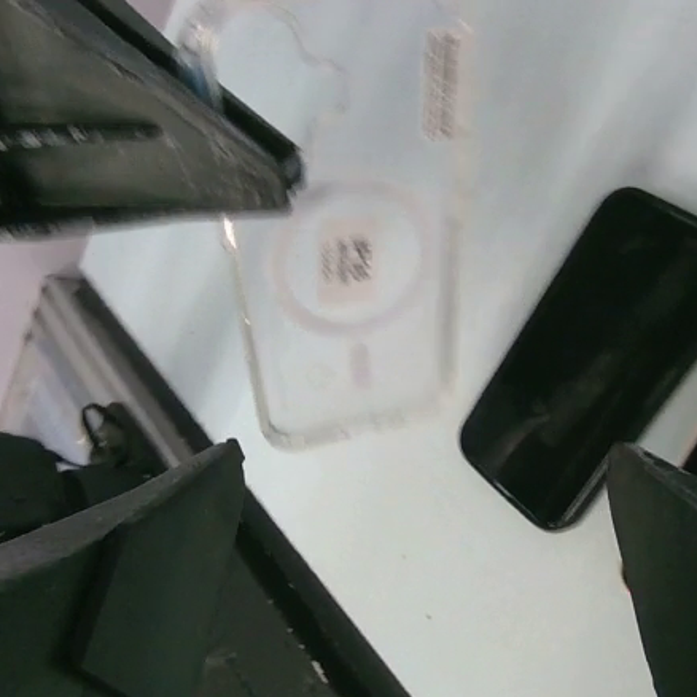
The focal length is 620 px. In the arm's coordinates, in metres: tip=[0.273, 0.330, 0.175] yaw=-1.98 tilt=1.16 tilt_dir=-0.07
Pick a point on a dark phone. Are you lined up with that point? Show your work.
Dark phone: at (651, 279)
Where the gripper would land, going straight down: (647, 467)
Error right in the image ≈ 0.011 m
Error up in the image ≈ 0.080 m
Image right, in the arm's axes = (cos(yaw), sin(yaw)) = (cos(-1.98), sin(-1.98)) = (-0.398, -0.917)
Image up, in the arm's axes = (-sin(yaw), cos(yaw)) = (0.917, -0.398)
Move = error right · image right + error up · image up = 0.011 · (-0.398, -0.917) + 0.080 · (0.917, -0.398) = (0.069, -0.042) m
Goal = tip + move = (0.273, 0.330) + (0.069, -0.042) = (0.342, 0.288) m
Distance to move = √(0.069² + (-0.042)²) = 0.081 m
Lined up (within 0.02 m)? 0.081 ≥ 0.02, so no
